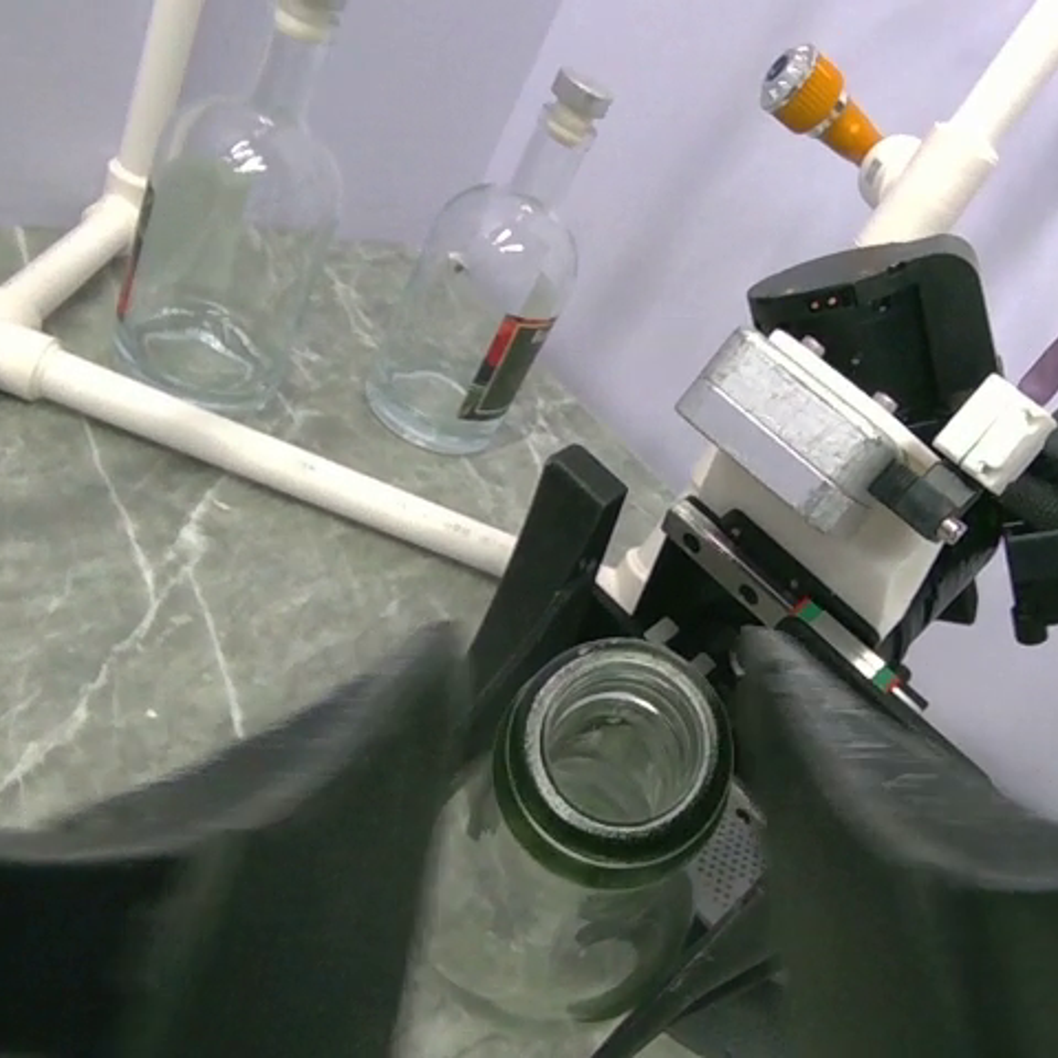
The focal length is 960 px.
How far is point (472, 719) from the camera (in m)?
0.25
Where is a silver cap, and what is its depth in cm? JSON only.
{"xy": [583, 93], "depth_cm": 51.9}
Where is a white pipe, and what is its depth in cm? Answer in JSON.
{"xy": [933, 192], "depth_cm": 42.4}
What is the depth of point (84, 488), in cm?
45.5
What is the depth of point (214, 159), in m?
0.47
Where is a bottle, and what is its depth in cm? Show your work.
Location: (497, 265)
Edges: (410, 441), (590, 80)
Size in pixels = √((590 − 410)² + (441 − 80)²) = 403 px
Physical size ≈ 24.5 cm
Depth = focal length × physical size ÷ size in pixels = 960 × 24.5 ÷ 403 = 58.4 cm
